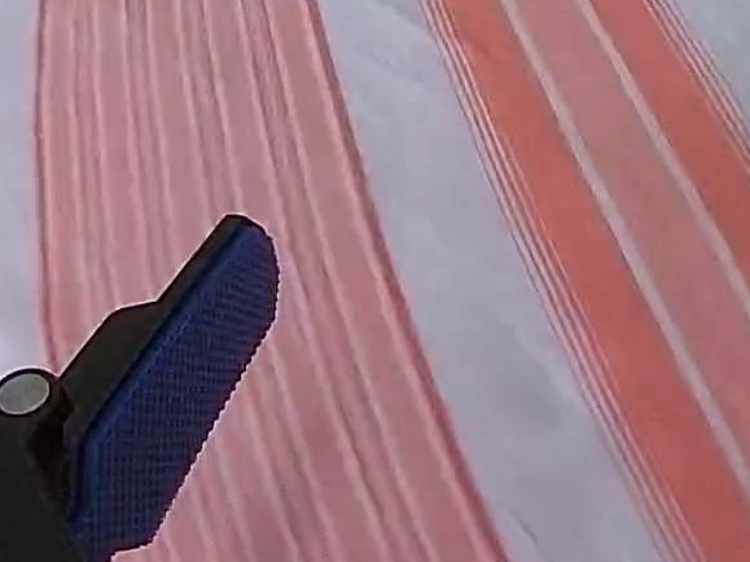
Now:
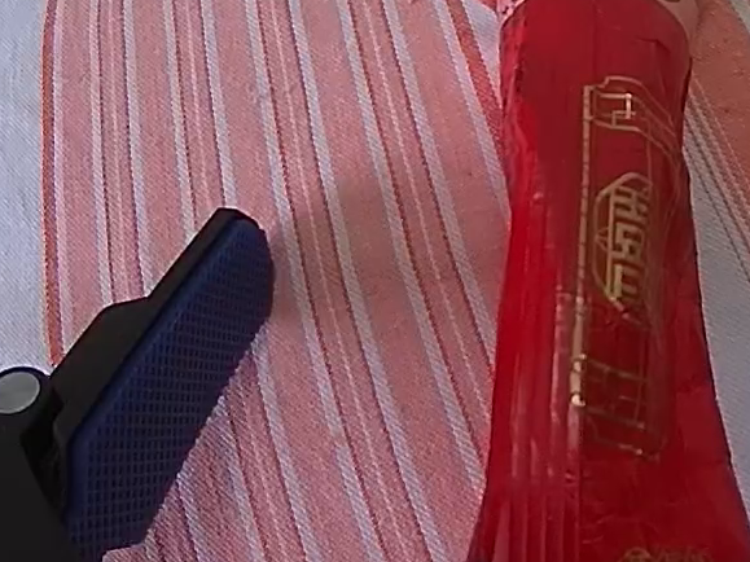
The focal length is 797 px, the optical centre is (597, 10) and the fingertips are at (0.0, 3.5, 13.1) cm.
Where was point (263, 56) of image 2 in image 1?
[196, 114]
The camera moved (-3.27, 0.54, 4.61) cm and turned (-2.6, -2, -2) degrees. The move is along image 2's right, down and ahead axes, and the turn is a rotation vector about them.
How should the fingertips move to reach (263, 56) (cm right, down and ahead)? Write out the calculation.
Same point in image 1: (196, 114)
Lens distortion: too large to triangulate
Depth by eye ~ 13.2 cm
Right of the camera ~ -5.9 cm
Down from the camera ~ 0.8 cm
Offset = (right, down, depth) - fingertips = (-5.9, 0.8, 13.2) - (0.0, 3.5, 13.1) = (-5.9, -2.7, 0.1) cm
Is that point where the fingertips would close? no
